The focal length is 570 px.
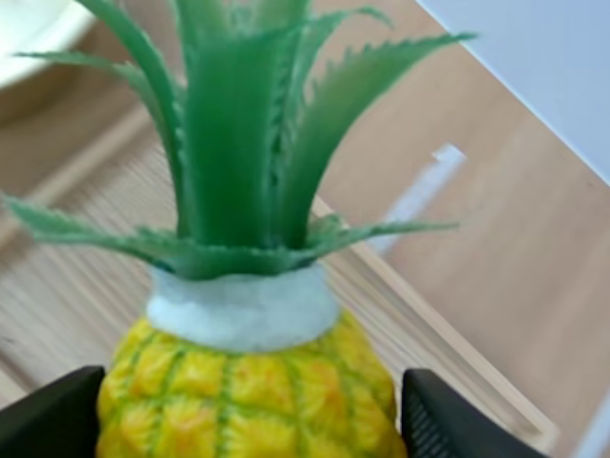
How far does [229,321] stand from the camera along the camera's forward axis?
9.8cm

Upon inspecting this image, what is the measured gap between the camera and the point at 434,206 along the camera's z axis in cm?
32.3

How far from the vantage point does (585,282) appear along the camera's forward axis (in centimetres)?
33.2

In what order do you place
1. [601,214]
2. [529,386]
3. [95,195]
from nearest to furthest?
[95,195] → [529,386] → [601,214]

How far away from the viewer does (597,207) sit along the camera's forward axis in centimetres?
34.6

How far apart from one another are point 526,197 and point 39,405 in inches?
11.92

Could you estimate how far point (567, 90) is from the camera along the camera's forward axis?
325 mm

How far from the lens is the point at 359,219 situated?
0.311 meters

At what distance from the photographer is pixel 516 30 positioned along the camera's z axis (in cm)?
32.3

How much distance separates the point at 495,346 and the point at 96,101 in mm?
248

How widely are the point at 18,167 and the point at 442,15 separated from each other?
0.833ft

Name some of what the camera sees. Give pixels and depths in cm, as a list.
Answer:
- pineapple (247, 449): 8.6 cm

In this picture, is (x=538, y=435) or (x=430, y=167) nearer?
(x=538, y=435)

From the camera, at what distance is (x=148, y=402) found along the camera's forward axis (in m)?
0.095

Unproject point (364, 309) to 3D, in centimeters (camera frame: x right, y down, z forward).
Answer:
(3.0, 4.1, 29.0)

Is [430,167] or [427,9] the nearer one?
[430,167]

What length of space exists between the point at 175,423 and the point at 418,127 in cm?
27.3

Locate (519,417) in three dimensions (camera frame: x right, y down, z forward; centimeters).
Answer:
(10.9, 9.6, 28.5)
